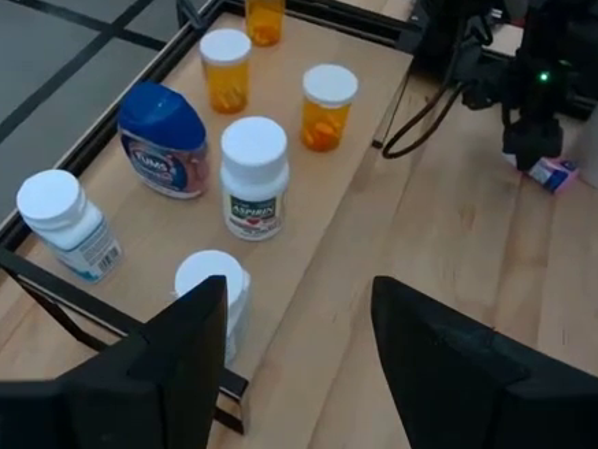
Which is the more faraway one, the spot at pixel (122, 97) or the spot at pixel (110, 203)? the spot at pixel (122, 97)
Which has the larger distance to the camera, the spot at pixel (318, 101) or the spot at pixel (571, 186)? the spot at pixel (571, 186)
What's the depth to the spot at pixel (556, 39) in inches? around 18.0 inches
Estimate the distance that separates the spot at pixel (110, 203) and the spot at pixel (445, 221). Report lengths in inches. around 15.6 inches
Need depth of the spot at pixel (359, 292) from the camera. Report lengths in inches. around 19.8 inches
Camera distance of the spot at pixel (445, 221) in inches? around 22.3 inches
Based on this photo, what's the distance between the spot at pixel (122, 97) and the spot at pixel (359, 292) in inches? around 16.8 inches
